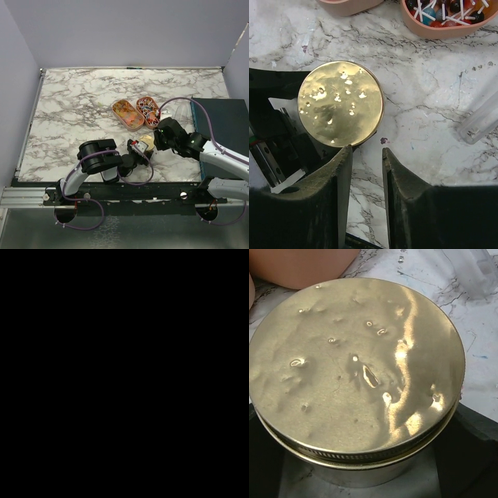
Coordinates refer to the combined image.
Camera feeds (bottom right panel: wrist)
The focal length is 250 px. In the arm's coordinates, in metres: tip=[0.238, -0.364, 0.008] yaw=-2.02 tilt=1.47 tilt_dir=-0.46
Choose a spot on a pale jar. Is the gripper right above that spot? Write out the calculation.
Pale jar: at (356, 482)
Going straight down, the gripper lands at: (360, 391)
Offset right in the image ~ 0.001 m
Offset up in the image ~ -0.052 m
Image right, in the arm's axes = (cos(yaw), sin(yaw)) = (cos(-2.02), sin(-2.02)) = (-0.434, -0.901)
Image up, in the arm's axes = (-sin(yaw), cos(yaw)) = (0.901, -0.434)
Move = offset right * image right + offset up * image up = 0.001 * (-0.434, -0.901) + (-0.052) * (0.901, -0.434) = (-0.047, 0.022) m
Goal = tip + move = (0.238, -0.364) + (-0.047, 0.022) = (0.191, -0.342) m
Distance to move = sqrt((-0.047)**2 + 0.022**2) = 0.052 m
Lined up (within 0.02 m)? 0.052 >= 0.02, so no
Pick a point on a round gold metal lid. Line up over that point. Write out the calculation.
Round gold metal lid: at (356, 369)
Going straight down, the gripper lands at: (360, 391)
Offset right in the image ~ 0.001 m
Offset up in the image ~ -0.023 m (as if seen from straight overhead; perspective puts the point's pixel above the landing spot)
Image right, in the arm's axes = (cos(yaw), sin(yaw)) = (cos(-2.02), sin(-2.02)) = (-0.434, -0.901)
Image up, in the arm's axes = (-sin(yaw), cos(yaw)) = (0.901, -0.434)
Move = offset right * image right + offset up * image up = 0.001 * (-0.434, -0.901) + (-0.023) * (0.901, -0.434) = (-0.021, 0.009) m
Goal = tip + move = (0.238, -0.364) + (-0.021, 0.009) = (0.217, -0.355) m
Distance to move = sqrt((-0.021)**2 + 0.009**2) = 0.023 m
Lined up before moving (within 0.02 m)? 0.023 >= 0.02, so no
